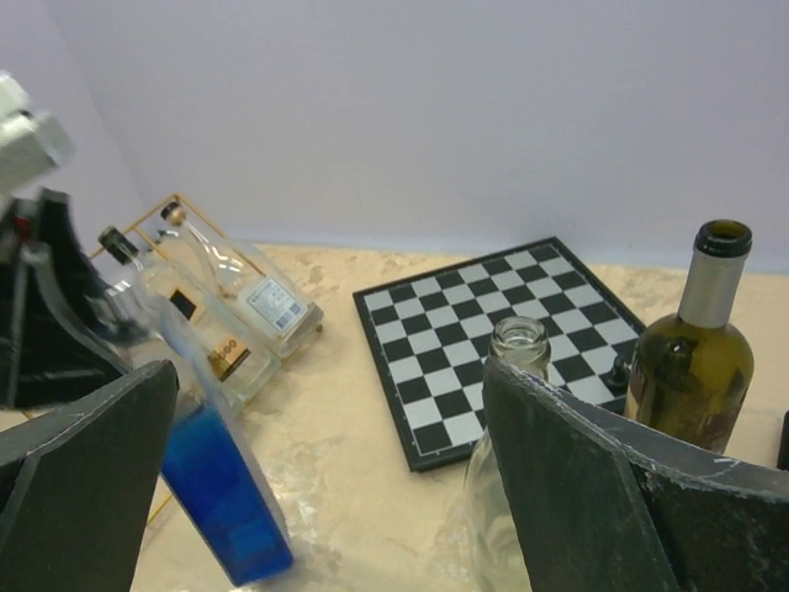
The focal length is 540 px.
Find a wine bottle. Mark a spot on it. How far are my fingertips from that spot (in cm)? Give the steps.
Where the fingertips would meet: at (323, 398), depth ≈ 14.8 cm
Wine bottle: at (238, 271), depth ≈ 69.9 cm
Ahead = object depth − fingertip depth = 69.9 − 14.8 = 55.1 cm
Right of the fingertips ≈ -11.8 cm
Down from the fingertips ≈ -6.8 cm
Total distance = √(ahead² + right² + down²) = √(55.1² + (-11.8)² + (-6.8)²) = 56.8 cm
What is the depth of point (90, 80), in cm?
97.1
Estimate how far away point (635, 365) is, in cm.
40.7
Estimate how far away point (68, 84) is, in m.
0.957
